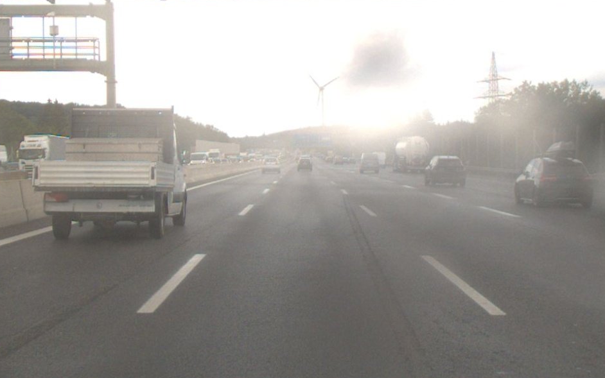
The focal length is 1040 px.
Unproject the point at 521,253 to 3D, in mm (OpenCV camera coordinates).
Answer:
(3594, 997, 16932)

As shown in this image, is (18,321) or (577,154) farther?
(577,154)

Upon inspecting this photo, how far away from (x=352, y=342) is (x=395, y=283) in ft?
13.6

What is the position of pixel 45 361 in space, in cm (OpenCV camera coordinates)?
(-193, 124, 793)

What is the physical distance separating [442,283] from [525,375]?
5.40 metres

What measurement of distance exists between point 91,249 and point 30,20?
3446cm

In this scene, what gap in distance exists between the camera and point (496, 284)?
1258cm

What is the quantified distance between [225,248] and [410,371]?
1024 cm

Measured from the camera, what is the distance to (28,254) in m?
16.2

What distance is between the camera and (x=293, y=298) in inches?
445

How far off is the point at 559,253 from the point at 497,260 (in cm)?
176

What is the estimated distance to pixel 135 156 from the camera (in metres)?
18.1

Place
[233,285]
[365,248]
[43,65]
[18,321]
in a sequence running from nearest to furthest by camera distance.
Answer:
1. [18,321]
2. [233,285]
3. [365,248]
4. [43,65]

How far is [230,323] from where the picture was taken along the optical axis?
32.1ft

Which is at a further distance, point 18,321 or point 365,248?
point 365,248

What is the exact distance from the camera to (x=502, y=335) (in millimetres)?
8991

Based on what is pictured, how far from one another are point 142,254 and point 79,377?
30.4ft

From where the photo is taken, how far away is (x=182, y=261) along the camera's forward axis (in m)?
15.3

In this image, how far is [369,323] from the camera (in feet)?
32.3

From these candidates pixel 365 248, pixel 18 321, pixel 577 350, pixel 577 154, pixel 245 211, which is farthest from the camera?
pixel 577 154

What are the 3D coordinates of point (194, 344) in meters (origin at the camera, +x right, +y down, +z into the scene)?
(-0.89, 1.22, 8.65)

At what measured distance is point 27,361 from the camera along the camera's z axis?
7.93 m

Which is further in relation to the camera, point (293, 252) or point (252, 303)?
point (293, 252)
